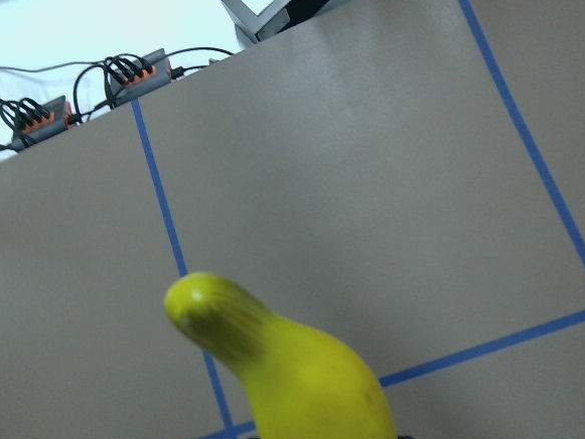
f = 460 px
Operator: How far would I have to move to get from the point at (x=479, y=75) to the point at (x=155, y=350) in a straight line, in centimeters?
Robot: 46.5 centimeters
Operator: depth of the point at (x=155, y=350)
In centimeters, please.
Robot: 52.6 centimeters
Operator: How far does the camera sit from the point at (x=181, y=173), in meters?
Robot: 0.543 meters
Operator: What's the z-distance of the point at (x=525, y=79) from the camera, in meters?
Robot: 0.480 meters
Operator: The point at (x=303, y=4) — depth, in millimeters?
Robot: 576 millimeters
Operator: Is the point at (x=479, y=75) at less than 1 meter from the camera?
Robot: yep
